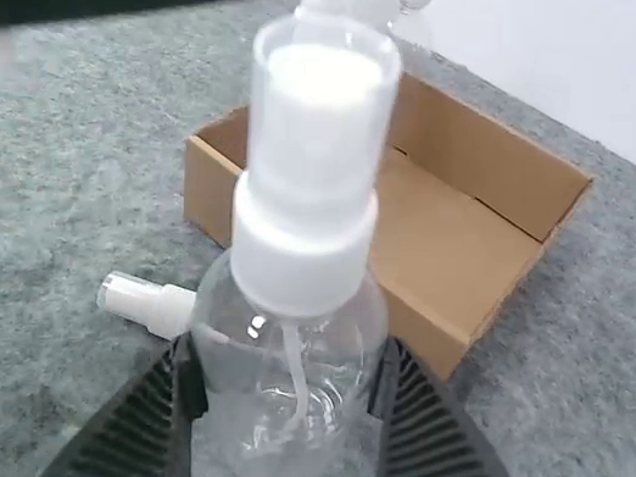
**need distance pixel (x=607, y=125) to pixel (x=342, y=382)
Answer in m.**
0.401 m.

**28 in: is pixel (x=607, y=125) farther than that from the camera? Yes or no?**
No.

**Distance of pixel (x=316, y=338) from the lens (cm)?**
10.7 cm.

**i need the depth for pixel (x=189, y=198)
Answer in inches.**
11.0 in.

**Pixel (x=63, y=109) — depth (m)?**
0.327 m.

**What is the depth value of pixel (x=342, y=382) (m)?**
0.116 m.

